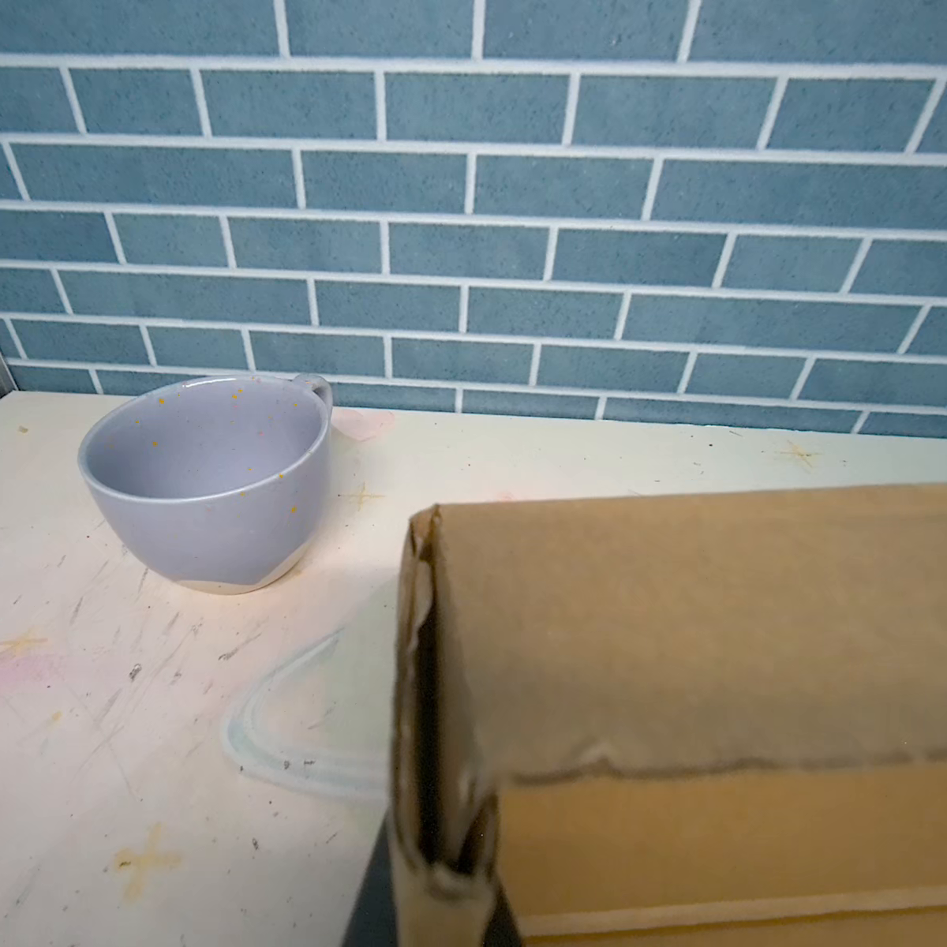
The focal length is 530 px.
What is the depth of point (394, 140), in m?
0.370
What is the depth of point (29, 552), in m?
0.305
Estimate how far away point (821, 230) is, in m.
0.379
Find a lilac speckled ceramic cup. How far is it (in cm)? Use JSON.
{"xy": [205, 462], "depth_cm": 33.6}
